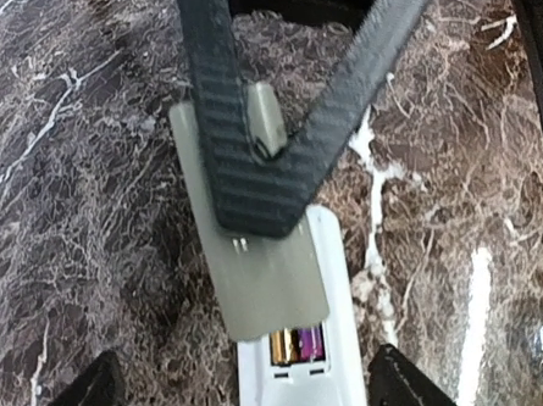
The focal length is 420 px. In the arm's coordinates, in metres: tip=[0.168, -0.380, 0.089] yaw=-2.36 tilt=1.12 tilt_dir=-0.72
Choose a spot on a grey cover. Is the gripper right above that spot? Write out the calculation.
Grey cover: pixel (267, 284)
Going straight down, the gripper lands at: (274, 394)
Offset right in the picture: about 0.008 m
Offset up in the picture: about 0.015 m
Picture right, in the arm's axes = (cos(yaw), sin(yaw)) = (cos(-2.36), sin(-2.36)) = (-0.710, -0.704)
Picture up, in the arm's axes = (-sin(yaw), cos(yaw)) = (0.704, -0.710)
Move = offset right * picture right + offset up * picture up = 0.008 * (-0.710, -0.704) + 0.015 * (0.704, -0.710) = (0.005, -0.016) m
New position = tip + move = (0.168, -0.380) + (0.005, -0.016) = (0.173, -0.396) m
Distance to move = sqrt(0.005^2 + (-0.016)^2) = 0.017 m
Lined up (within 0.02 m)? 0.017 < 0.02, so yes
